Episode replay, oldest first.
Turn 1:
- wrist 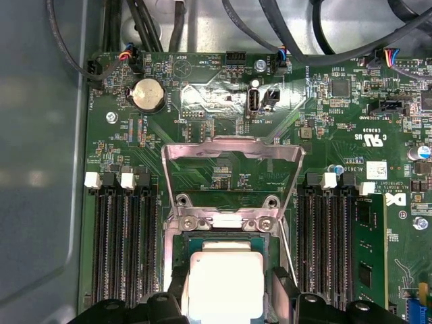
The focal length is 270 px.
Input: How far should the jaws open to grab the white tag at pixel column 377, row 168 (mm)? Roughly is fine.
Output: 13mm
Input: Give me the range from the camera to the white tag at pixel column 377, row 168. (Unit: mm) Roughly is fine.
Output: 168mm
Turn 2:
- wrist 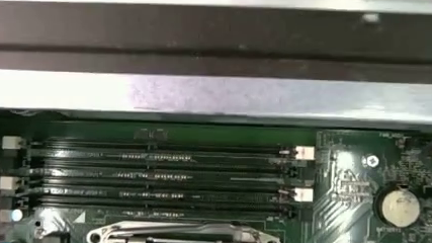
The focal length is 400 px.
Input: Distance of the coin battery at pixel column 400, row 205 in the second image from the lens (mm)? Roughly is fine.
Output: 208mm
